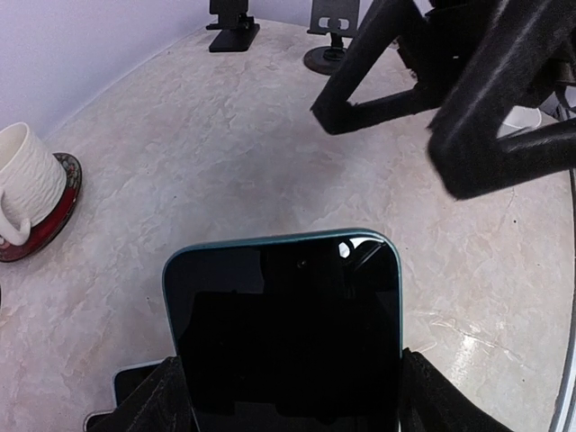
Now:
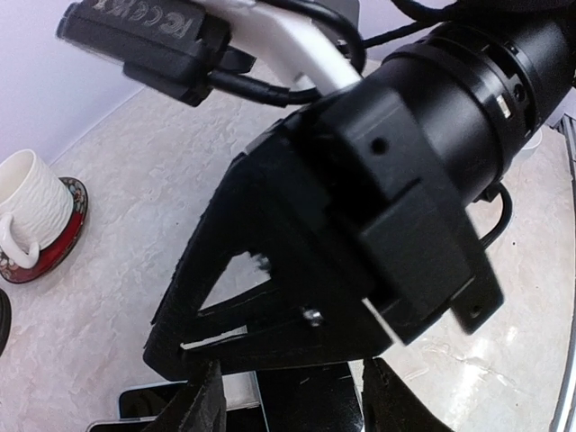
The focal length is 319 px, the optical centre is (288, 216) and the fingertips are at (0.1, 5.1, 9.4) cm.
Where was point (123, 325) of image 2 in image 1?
[119, 302]
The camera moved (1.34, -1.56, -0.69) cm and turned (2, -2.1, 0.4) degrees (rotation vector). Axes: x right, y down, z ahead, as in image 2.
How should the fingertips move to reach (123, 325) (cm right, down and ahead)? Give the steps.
Match in image 1: (119, 302)
Lens distortion: too large to triangulate
Estimated depth ≈ 25.4 cm
Right of the camera ≈ -15.2 cm
Down from the camera ≈ 10.0 cm
From the fingertips = (right, down, depth) - fingertips = (-15.2, 10.0, 25.4) - (0.1, 5.1, 9.4) = (-15.3, 4.9, 16.0) cm
Between the fingers? no
